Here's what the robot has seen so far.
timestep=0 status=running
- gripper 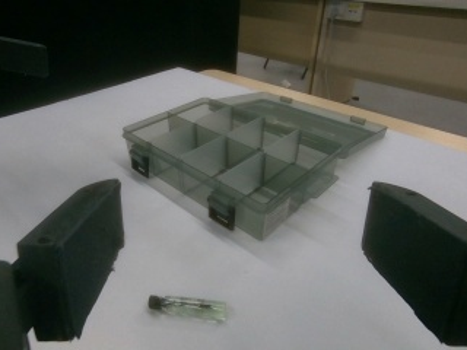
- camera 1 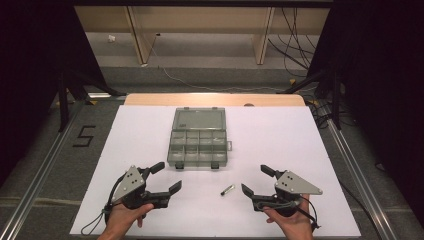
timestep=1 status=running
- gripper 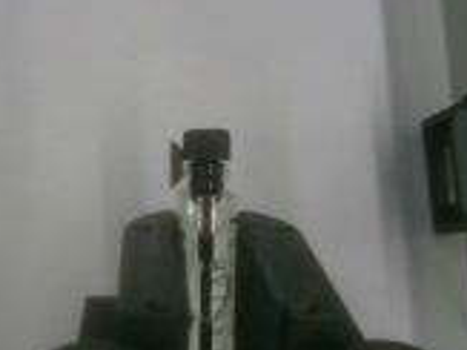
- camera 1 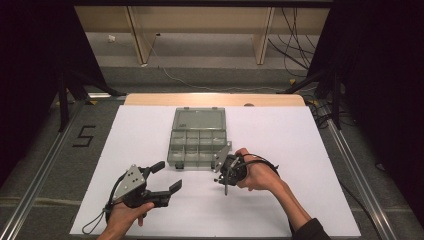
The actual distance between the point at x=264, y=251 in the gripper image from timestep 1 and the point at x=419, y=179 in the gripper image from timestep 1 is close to 78 millimetres.
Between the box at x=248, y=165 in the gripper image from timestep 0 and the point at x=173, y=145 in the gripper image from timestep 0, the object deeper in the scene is the point at x=173, y=145 in the gripper image from timestep 0.
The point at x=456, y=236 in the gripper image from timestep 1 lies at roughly 154 millimetres from the camera.
